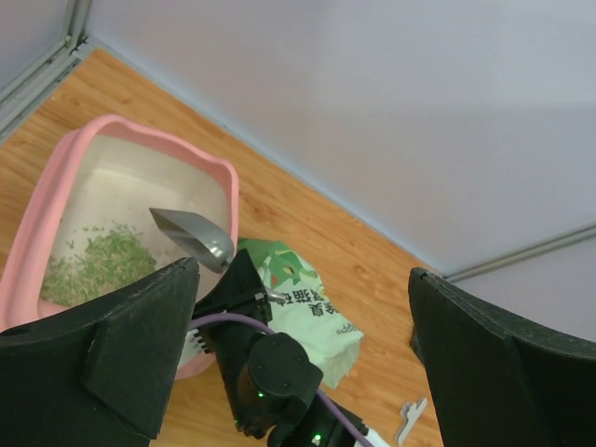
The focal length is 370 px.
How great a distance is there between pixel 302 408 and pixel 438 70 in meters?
0.63

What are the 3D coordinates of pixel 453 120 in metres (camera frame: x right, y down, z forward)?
(0.311, -0.221, 0.752)

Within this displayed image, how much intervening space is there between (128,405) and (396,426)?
0.85 metres

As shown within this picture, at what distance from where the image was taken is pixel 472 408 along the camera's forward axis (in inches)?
3.63

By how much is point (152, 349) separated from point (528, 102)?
0.81 meters

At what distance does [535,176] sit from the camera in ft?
2.73

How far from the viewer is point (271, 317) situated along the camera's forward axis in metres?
0.45

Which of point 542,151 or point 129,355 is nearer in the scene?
point 129,355

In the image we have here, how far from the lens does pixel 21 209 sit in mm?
522

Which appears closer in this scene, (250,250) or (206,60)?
(250,250)

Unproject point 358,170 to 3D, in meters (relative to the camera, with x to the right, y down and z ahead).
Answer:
(0.135, -0.139, 0.907)

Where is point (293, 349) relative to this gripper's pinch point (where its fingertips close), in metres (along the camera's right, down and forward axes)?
(-0.009, 0.097, 0.192)

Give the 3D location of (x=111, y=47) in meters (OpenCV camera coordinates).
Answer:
(-0.393, -0.368, 0.734)

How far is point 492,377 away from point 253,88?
30.44 inches

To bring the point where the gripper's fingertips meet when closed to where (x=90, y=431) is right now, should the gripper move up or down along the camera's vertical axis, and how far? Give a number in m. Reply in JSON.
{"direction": "down", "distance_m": 0.027}

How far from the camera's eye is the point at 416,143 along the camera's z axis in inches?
32.04

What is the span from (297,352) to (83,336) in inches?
11.28

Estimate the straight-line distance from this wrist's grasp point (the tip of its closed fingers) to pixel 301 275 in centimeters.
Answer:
52.1

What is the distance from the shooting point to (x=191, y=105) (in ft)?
2.64

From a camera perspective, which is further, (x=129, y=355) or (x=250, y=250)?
(x=250, y=250)

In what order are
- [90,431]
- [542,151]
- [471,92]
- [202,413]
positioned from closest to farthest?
[90,431] < [202,413] < [471,92] < [542,151]

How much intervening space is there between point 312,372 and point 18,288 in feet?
1.11

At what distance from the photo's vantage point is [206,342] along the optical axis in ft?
1.37

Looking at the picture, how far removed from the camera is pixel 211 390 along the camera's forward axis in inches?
23.10

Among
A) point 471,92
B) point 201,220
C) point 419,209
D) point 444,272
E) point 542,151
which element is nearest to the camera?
point 201,220

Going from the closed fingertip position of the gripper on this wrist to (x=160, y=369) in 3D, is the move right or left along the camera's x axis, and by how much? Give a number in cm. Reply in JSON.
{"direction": "left", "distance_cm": 4.5}

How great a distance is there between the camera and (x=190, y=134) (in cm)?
77.3
